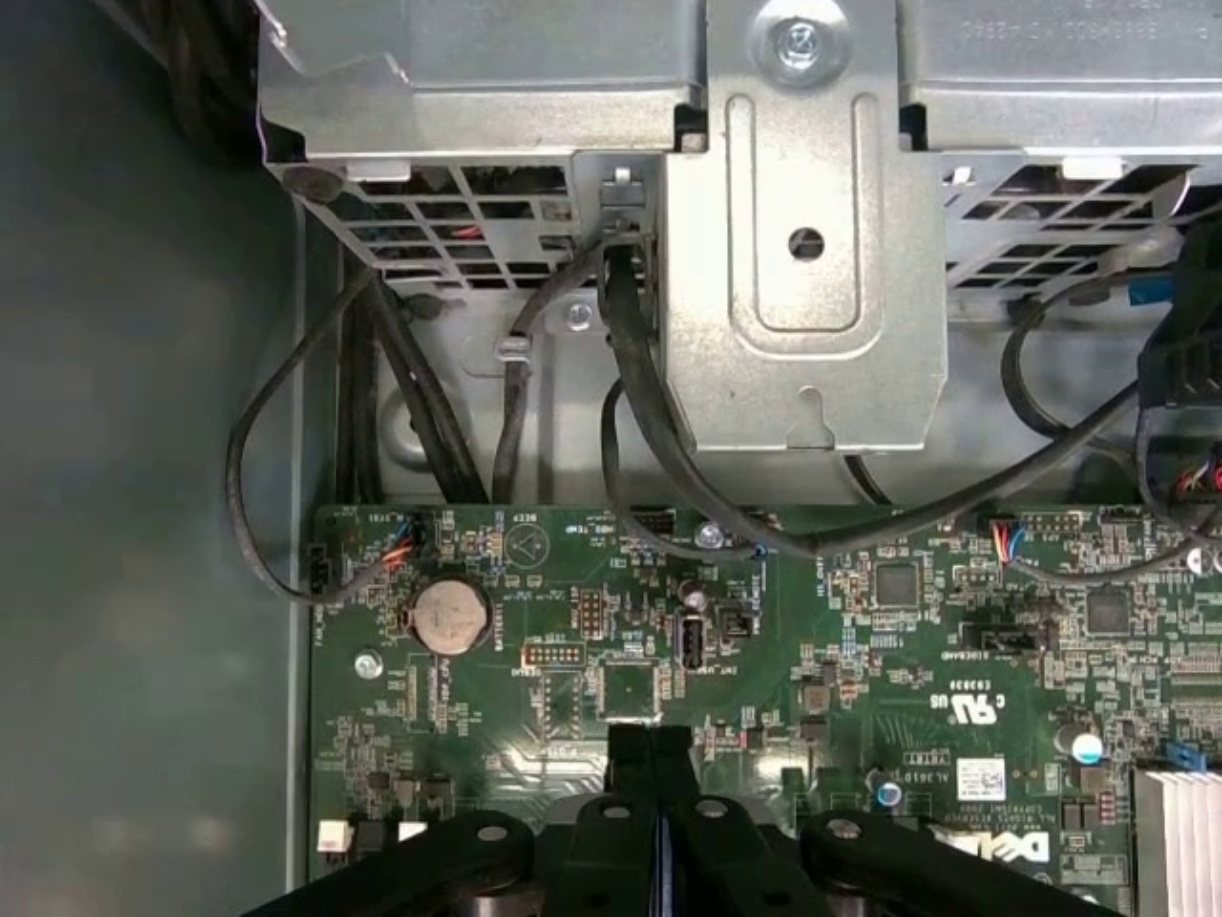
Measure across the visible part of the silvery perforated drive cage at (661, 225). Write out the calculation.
Actual size ≈ 19.2 cm
Edges: (329, 225), (1184, 225)
Size in pixels = 1184 − 329 = 855 px
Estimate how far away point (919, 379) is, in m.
0.129
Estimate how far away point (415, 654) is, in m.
0.210
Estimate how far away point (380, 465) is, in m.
0.229
